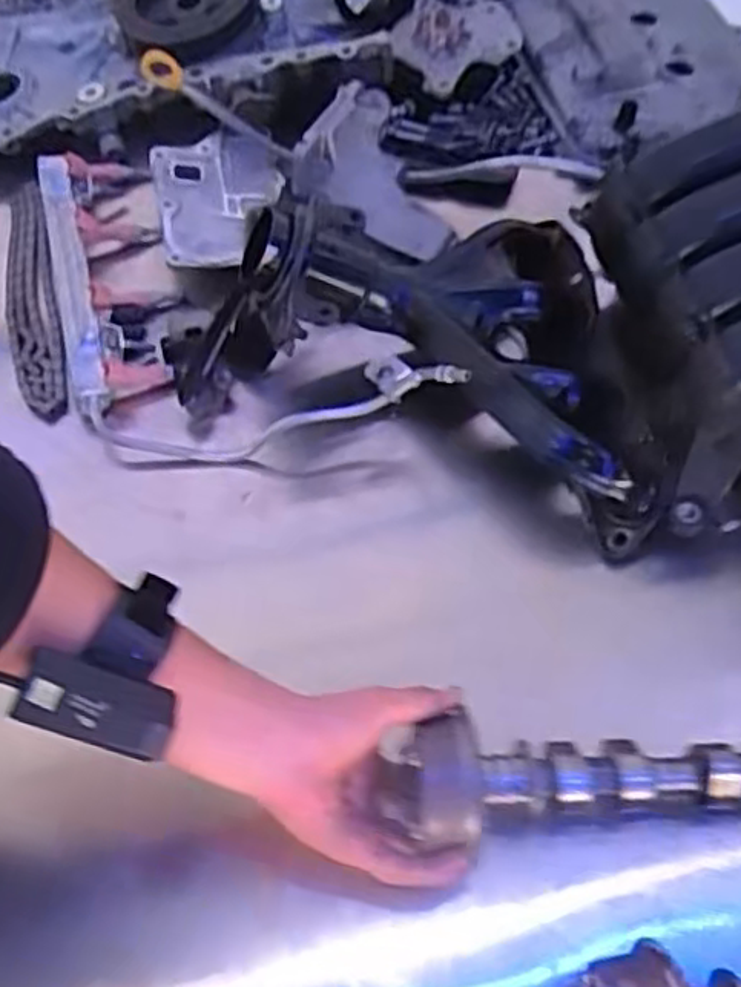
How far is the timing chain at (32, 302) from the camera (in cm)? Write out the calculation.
Endpoints: (13, 194), (49, 422)
Physical size: about 20.5 cm
Apparent size = sqrt((49 - 13)^2 + (422 - 194)^2) = 231 px
Focal length: about 930 px
Distance from the camera = focal length * physical size / apparent size = 930 * 20.5 / 231 = 82.5 cm
